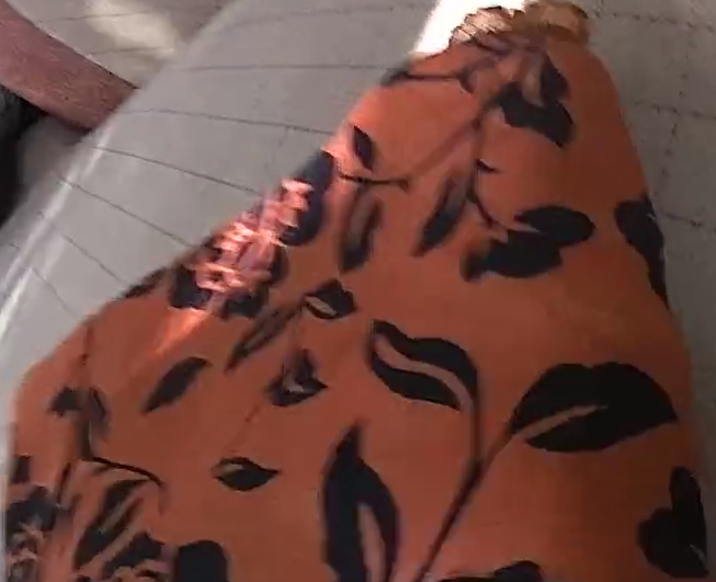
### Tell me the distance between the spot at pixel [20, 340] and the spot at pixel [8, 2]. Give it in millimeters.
265 millimetres

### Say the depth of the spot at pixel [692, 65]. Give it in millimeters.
197 millimetres

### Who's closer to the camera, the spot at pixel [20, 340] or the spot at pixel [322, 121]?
The spot at pixel [322, 121]

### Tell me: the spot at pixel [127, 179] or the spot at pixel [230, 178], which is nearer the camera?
The spot at pixel [230, 178]

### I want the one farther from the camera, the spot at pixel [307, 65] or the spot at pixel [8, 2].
The spot at pixel [8, 2]

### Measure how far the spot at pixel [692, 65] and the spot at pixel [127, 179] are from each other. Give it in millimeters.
310 millimetres

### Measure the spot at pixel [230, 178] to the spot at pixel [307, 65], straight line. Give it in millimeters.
68 millimetres

